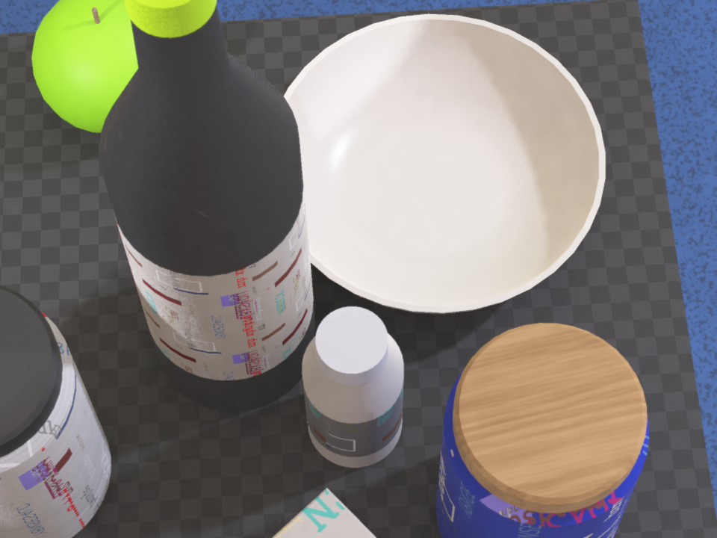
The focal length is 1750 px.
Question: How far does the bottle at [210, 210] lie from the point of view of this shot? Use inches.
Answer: 25.1

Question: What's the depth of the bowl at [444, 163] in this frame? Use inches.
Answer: 33.9

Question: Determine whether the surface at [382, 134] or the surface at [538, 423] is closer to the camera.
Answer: surface at [538, 423]

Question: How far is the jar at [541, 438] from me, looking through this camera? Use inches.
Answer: 26.2

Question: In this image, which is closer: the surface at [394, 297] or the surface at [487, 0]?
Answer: surface at [394, 297]

